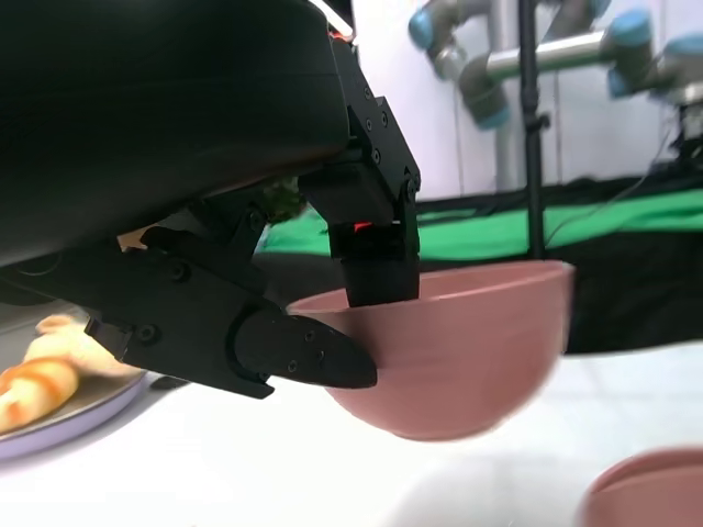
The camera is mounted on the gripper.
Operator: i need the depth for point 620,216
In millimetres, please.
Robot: That's 698 millimetres.
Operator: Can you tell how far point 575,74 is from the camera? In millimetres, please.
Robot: Close to 1709 millimetres.
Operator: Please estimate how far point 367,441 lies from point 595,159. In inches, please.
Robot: The distance is about 70.7 inches.
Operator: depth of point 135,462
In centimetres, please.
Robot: I'd estimate 34.5 centimetres.
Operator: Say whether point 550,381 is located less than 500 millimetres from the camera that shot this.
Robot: Yep
